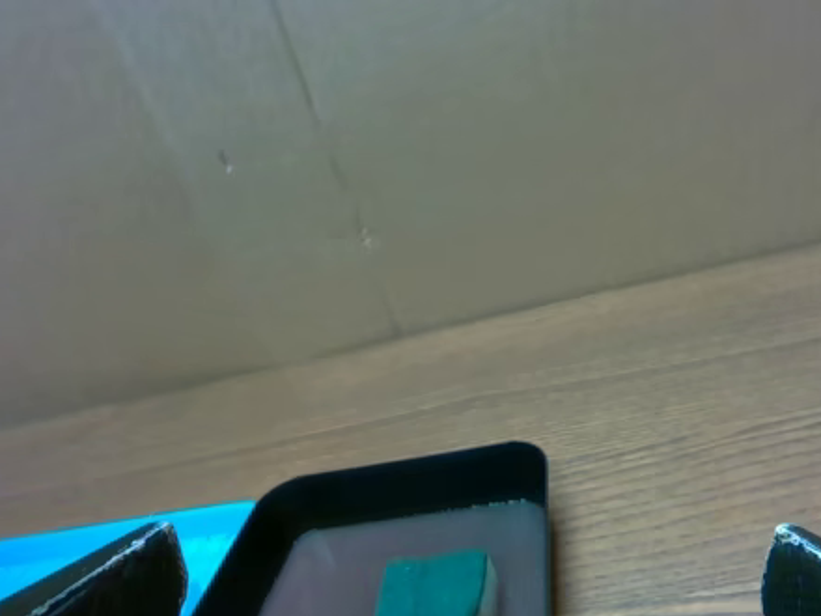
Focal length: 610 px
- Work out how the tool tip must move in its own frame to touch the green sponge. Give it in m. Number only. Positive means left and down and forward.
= (0.017, 0.168, 0.137)
